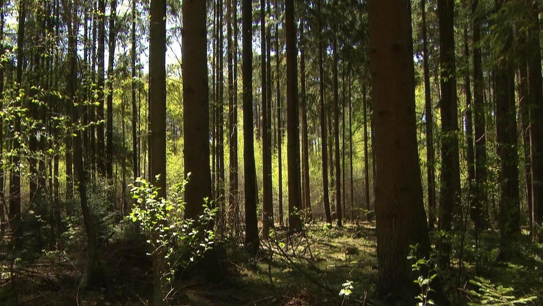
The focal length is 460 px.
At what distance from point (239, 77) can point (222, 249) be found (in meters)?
17.3

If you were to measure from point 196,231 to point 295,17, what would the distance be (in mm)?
13935

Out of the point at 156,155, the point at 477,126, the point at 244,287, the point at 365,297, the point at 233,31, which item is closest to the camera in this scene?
the point at 365,297

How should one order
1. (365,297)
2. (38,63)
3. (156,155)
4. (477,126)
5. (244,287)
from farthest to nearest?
(38,63)
(477,126)
(244,287)
(156,155)
(365,297)

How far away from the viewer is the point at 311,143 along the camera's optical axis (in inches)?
1615

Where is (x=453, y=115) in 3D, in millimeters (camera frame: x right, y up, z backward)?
(3460, 708, -9293)

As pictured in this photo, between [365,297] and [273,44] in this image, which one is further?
[273,44]

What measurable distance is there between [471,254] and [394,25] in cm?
382

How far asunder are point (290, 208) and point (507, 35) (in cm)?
750

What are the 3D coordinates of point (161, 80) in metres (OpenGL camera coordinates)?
(-1.59, 1.05, -6.62)

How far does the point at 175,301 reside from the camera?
21.7 ft

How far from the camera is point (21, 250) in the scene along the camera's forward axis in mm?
10707

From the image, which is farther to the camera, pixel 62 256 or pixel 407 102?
pixel 62 256

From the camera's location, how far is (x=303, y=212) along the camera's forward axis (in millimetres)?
12919

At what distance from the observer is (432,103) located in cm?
2605

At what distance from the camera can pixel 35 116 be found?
431 inches

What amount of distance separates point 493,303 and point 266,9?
16.6 metres

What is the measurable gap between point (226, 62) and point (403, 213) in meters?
18.9

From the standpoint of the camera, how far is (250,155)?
11080mm

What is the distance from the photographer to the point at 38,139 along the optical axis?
27.9 ft

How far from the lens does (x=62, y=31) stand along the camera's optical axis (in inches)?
339

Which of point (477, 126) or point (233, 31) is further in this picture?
point (233, 31)

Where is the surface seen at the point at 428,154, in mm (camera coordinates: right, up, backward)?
(2767, -45, -8542)
